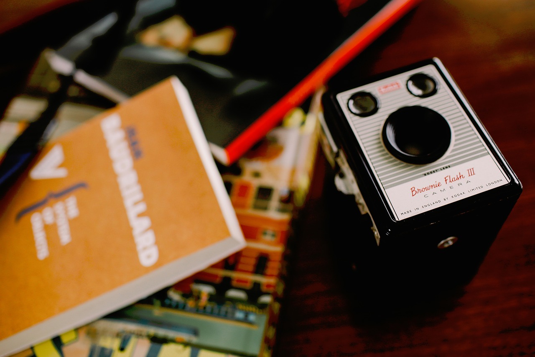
Does the camera lens @ 416,134 have a width larger than 0.08 m? Answer yes or no. no
Grasp planning: width of the silver camera faceplate? 0.069 m
